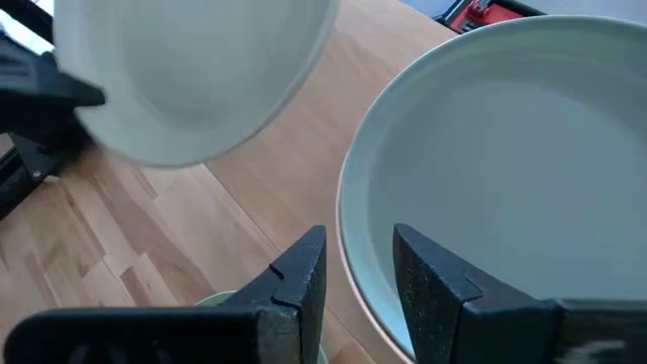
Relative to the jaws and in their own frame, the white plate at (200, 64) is 3.5 inches to the left, 2.1 inches up and 4.4 inches forward.
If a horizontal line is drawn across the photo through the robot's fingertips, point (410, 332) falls below it.
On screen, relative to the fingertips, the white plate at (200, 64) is higher.
